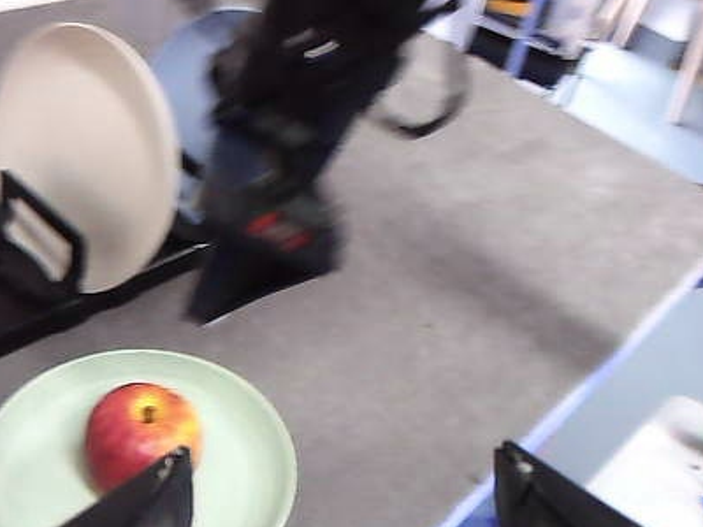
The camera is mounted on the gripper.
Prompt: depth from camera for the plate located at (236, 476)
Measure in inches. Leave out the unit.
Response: 21.2

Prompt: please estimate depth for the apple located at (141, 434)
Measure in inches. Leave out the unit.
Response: 18.9

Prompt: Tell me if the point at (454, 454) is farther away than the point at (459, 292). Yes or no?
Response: no

